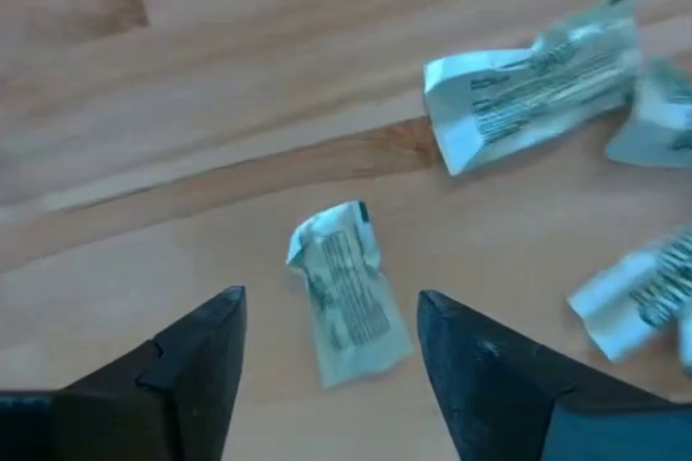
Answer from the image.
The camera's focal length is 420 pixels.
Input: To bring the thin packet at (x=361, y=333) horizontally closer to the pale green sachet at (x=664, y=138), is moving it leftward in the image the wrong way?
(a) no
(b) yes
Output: b
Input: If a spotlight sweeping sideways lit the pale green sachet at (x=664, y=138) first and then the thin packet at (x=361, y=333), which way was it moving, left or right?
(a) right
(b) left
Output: b
